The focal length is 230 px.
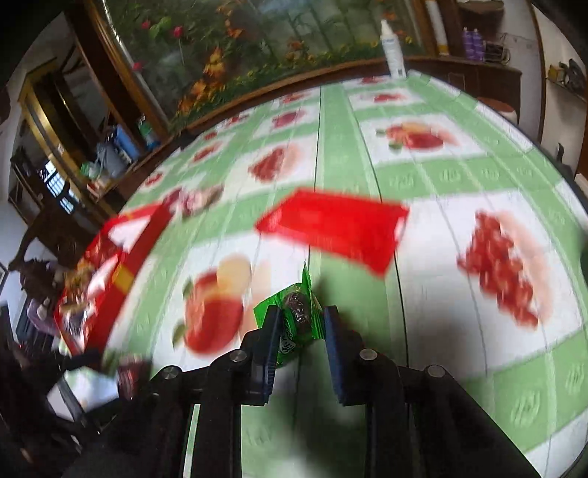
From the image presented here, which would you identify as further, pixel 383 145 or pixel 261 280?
pixel 383 145

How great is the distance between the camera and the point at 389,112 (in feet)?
0.958

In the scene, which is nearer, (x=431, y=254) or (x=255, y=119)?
(x=431, y=254)

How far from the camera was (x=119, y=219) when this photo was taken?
38.1 centimetres

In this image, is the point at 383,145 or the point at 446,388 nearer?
the point at 446,388

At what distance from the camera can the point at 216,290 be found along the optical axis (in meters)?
0.177

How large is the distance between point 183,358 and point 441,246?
0.668ft

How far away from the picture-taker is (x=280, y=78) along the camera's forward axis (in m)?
1.087

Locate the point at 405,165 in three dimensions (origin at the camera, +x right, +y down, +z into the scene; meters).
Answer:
(0.107, -0.072, 0.195)

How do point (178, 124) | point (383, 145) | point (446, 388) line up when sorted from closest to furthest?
point (446, 388) → point (383, 145) → point (178, 124)

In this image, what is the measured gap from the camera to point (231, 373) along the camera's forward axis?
2.64 inches

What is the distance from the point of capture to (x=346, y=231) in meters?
0.150

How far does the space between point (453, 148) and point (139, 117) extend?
180.0 centimetres

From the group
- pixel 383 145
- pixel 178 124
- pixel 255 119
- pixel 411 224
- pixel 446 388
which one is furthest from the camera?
pixel 178 124

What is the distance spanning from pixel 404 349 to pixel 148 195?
582 millimetres

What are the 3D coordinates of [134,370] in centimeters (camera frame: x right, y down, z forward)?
(-14.5, 11.4, 14.2)

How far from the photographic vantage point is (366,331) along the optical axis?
115 millimetres

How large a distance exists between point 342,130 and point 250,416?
0.333m

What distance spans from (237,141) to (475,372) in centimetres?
49.5

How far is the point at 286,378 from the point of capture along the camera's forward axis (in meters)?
0.112

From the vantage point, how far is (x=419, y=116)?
260 millimetres

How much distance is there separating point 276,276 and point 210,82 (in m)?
1.428

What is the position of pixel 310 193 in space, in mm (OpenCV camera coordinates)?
(14, -39, 195)
